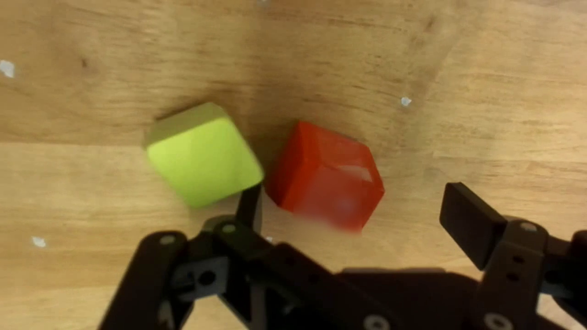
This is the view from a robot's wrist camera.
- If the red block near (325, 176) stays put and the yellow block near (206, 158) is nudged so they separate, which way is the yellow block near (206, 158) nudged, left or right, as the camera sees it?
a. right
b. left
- b. left
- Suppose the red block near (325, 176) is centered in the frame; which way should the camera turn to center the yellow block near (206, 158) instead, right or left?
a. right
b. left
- b. left
